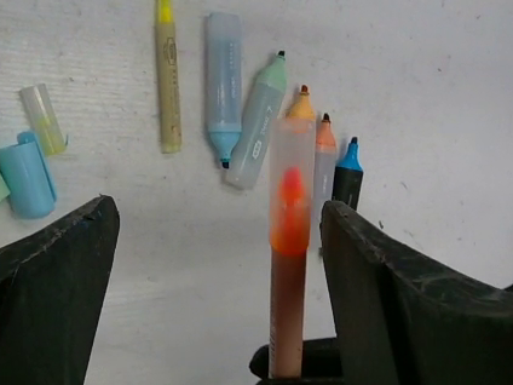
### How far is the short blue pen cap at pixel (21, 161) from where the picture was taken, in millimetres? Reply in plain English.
The distance from the camera to the short blue pen cap at pixel (21, 161) is 240 mm.

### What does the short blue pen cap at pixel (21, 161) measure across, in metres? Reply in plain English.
The physical width of the short blue pen cap at pixel (21, 161) comes out to 0.021 m.

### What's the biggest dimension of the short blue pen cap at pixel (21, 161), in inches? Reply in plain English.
The length of the short blue pen cap at pixel (21, 161) is about 1.5 in.

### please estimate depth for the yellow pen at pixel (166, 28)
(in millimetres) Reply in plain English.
The yellow pen at pixel (166, 28) sits 293 mm from the camera.

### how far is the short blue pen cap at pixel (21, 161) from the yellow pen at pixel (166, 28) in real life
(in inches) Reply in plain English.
The Euclidean distance from the yellow pen at pixel (166, 28) to the short blue pen cap at pixel (21, 161) measures 4.6 in.

